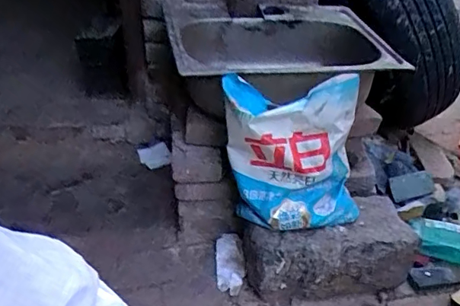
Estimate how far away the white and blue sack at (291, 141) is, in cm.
101.7
